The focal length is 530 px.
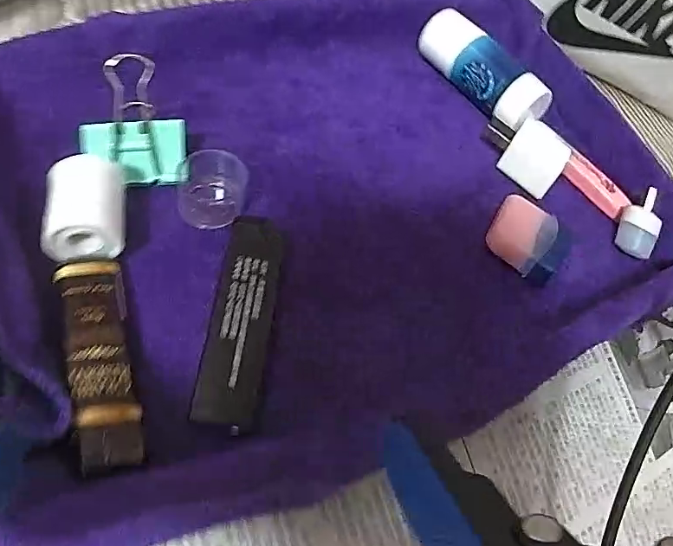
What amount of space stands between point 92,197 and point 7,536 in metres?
0.12

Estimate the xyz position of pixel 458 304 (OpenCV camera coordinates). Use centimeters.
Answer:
(5.1, 1.2, 21.4)

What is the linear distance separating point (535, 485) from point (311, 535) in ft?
0.30

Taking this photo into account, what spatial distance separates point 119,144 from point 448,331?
150mm

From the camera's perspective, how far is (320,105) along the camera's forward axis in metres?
0.26

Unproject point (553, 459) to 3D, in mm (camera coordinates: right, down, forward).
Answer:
(92, 73, 195)

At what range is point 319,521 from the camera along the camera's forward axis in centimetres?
16.3

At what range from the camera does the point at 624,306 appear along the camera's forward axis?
199 mm

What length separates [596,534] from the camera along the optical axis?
18.2cm

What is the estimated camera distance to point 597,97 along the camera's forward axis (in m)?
0.28

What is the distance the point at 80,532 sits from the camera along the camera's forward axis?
11.6cm

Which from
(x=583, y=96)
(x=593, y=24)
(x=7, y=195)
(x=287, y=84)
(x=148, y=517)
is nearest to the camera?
(x=148, y=517)

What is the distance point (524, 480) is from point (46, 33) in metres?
0.28

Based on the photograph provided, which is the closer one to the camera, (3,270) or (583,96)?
(3,270)

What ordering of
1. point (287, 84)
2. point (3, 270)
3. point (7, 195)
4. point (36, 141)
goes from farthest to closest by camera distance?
point (287, 84) > point (36, 141) > point (7, 195) > point (3, 270)

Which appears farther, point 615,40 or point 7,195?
point 615,40

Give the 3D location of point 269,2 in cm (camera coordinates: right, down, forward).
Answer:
(-2.8, -13.8, 24.5)

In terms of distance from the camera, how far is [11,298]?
146mm

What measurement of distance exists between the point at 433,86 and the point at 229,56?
0.12m

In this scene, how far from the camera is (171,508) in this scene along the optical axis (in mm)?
126

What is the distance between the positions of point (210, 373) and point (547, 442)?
13.8 centimetres

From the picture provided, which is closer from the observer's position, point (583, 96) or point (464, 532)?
point (464, 532)

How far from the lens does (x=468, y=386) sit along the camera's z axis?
19.6cm
